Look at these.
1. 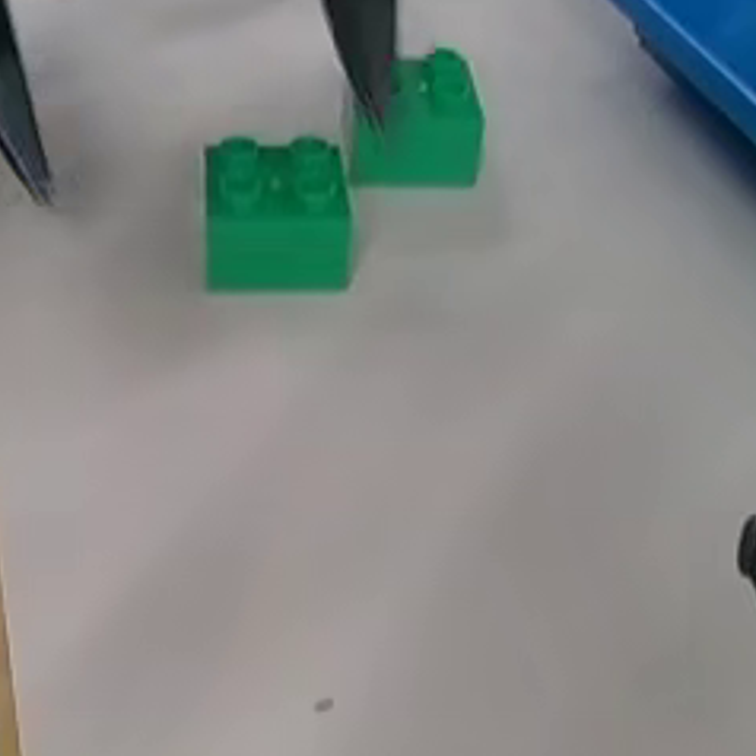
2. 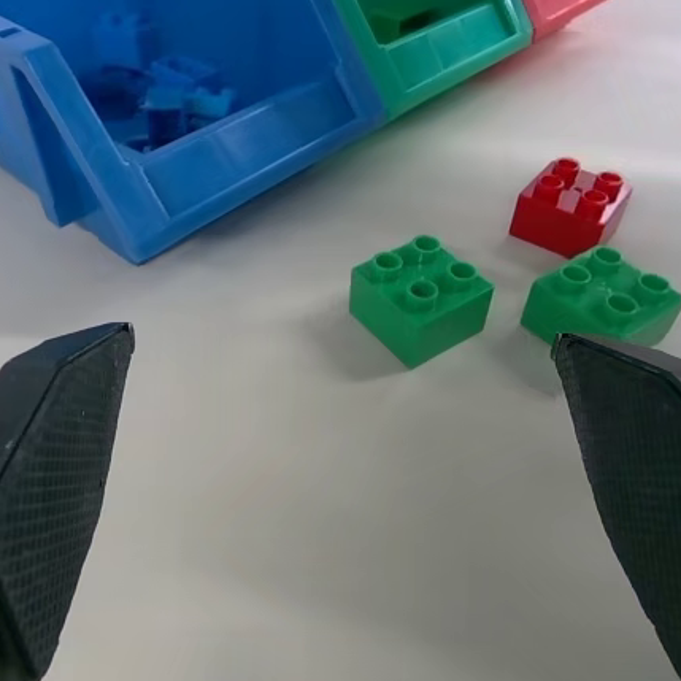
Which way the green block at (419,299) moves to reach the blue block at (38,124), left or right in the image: left.
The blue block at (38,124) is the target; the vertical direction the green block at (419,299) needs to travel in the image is up.
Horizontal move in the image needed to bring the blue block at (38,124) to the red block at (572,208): right.
